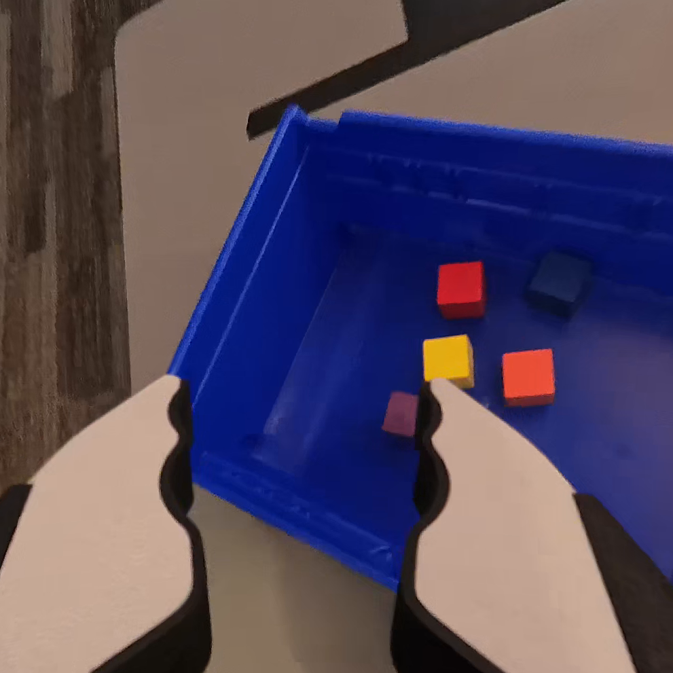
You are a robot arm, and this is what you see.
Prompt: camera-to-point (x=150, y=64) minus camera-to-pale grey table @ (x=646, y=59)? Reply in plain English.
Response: Relative to the pale grey table @ (x=646, y=59), point (x=150, y=64) is further back by 0.172 m.

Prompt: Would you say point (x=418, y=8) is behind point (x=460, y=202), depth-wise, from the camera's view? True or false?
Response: True.

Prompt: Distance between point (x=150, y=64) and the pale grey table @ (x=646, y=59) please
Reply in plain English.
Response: The distance of point (x=150, y=64) from the pale grey table @ (x=646, y=59) is about 0.404 m.

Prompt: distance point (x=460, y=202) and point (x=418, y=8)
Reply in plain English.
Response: Straight-line distance, point (x=460, y=202) to point (x=418, y=8): 0.195 m.

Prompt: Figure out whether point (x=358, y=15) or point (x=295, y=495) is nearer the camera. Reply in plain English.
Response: Of point (x=295, y=495) and point (x=358, y=15), the one in front from the camera's view is point (x=295, y=495).

